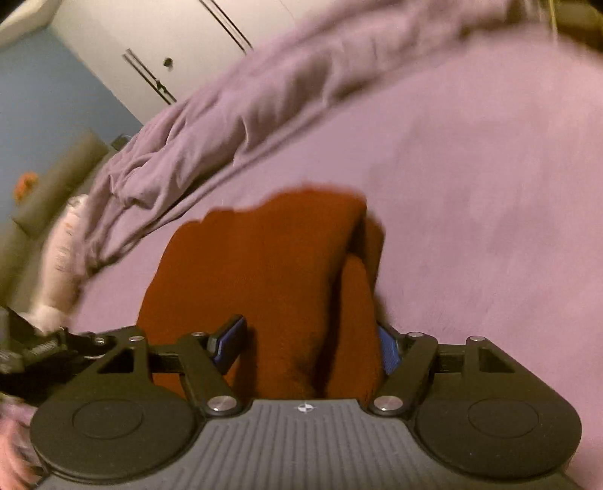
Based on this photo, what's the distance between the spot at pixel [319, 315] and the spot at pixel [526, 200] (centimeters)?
14.7 cm.
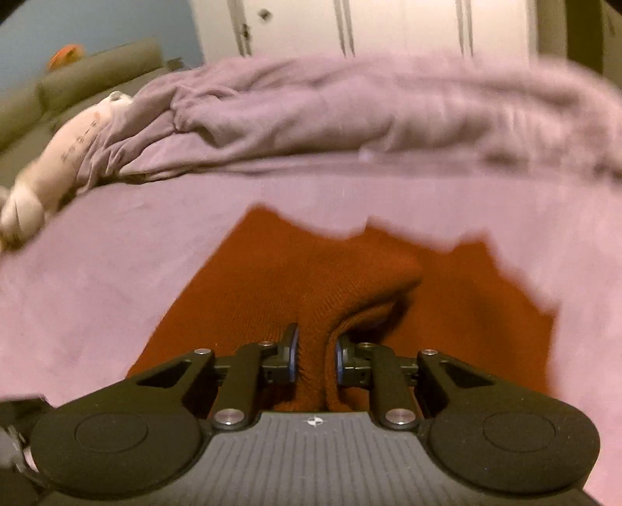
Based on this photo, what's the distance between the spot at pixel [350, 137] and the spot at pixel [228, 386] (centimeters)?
41.7 cm.
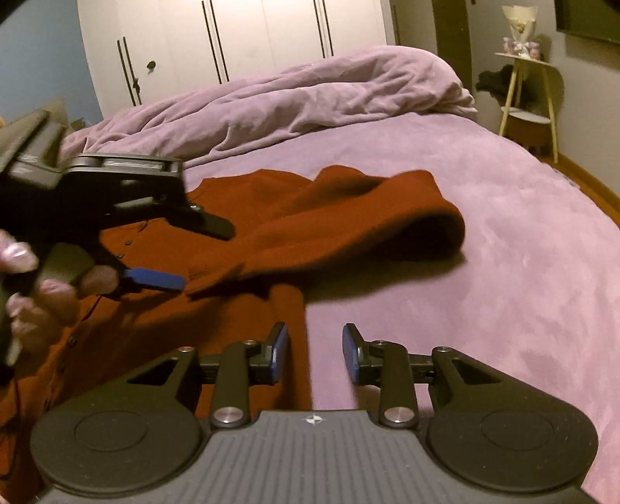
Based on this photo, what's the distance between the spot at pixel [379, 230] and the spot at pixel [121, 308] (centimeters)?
24.0 cm.
